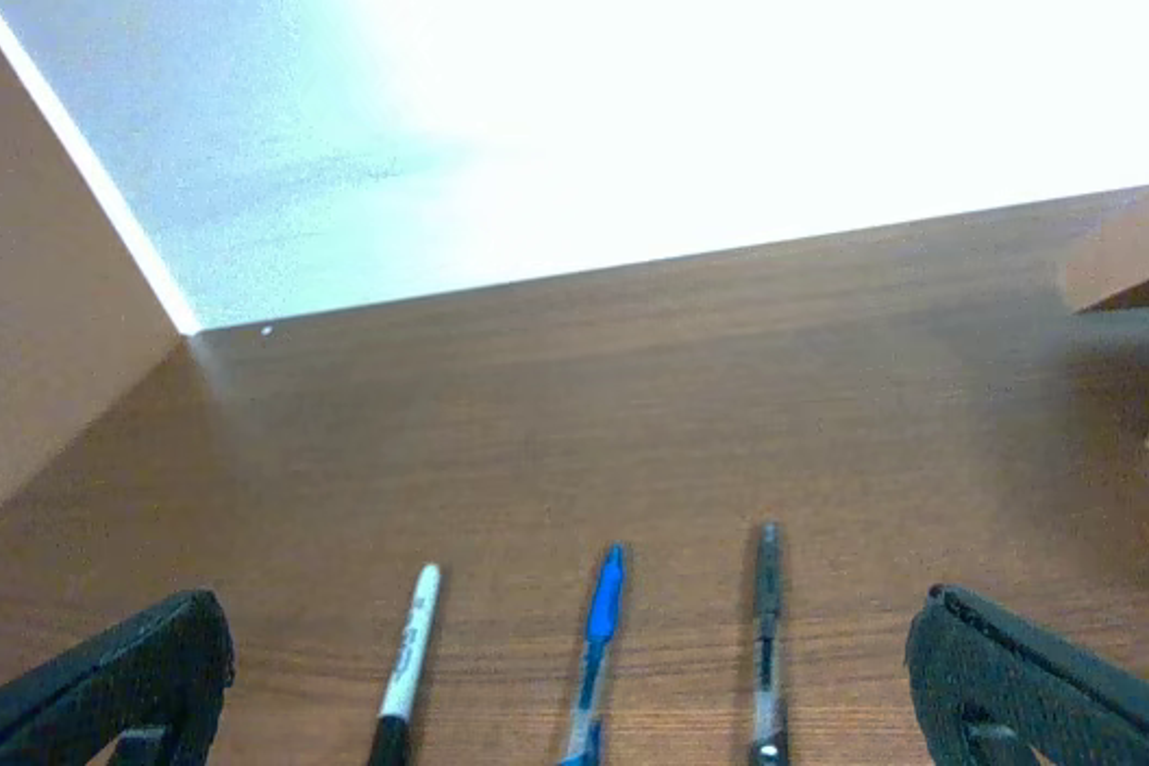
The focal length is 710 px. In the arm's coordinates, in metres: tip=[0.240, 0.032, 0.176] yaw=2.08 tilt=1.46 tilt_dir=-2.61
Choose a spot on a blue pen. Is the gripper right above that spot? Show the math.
Blue pen: pixel (586, 725)
Going straight down, the gripper lands: below the image
Offset right in the image ≈ -0.038 m
Offset up in the image ≈ 0.097 m
Image right, in the arm's axes = (cos(yaw), sin(yaw)) = (cos(2.08), sin(2.08)) = (-0.487, 0.873)
Image up, in the arm's axes = (-sin(yaw), cos(yaw)) = (-0.873, -0.487)
Move = offset right · image right + offset up · image up = -0.038 · (-0.487, 0.873) + 0.097 · (-0.873, -0.487) = (-0.066, -0.080) m
New position = tip + move = (0.240, 0.032) + (-0.066, -0.080) = (0.174, -0.048) m
Distance to move = √((-0.066)² + (-0.080)²) = 0.104 m
Lined up (within 0.02 m)? 0.104 ≥ 0.02, so no
